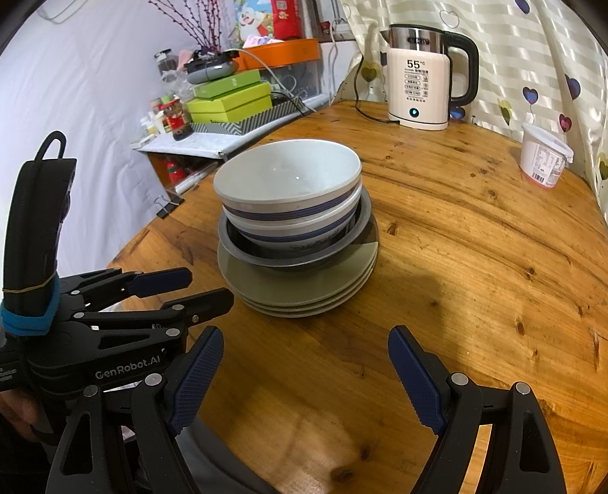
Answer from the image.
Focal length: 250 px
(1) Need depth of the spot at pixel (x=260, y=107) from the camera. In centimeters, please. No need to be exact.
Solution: It's 57 cm away.
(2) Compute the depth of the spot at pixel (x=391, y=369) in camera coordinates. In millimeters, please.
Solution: Close to 157 mm.
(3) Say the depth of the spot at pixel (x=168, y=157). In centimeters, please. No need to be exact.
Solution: Its depth is about 94 cm.
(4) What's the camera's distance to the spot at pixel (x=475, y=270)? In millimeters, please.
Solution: 198 mm.
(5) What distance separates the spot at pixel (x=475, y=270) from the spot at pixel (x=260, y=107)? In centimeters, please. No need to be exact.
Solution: 62 cm
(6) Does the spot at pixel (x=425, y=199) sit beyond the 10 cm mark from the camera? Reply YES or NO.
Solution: YES.
